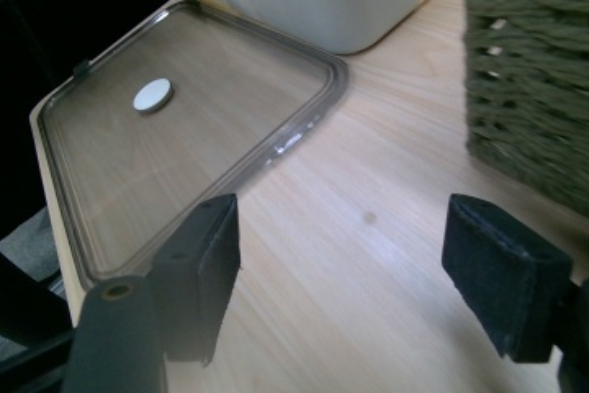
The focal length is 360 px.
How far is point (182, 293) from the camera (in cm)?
6.9
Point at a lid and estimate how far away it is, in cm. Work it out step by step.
Pixel: (141, 161)
Edge pixels: (62, 215), (273, 33)
Span in the image = sqrt((273 - 62)**2 + (215 - 33)**2) = 279 px
Real span ~ 20.2 cm
Depth = focal length * real span / span in the image = 360 * 20.2 / 279 = 26.1 cm
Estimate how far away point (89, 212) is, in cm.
24.1
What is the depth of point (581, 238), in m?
0.125
